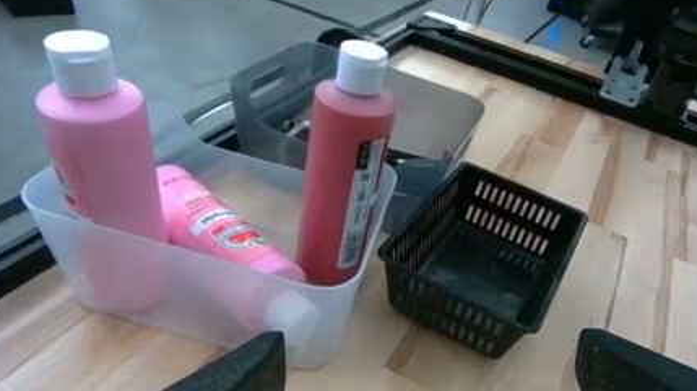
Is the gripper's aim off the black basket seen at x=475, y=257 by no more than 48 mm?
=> Nope.
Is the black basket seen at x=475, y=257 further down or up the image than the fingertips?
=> Up.
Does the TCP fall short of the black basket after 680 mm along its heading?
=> Nope.
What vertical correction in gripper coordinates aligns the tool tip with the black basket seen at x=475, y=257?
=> Down: 89 mm.
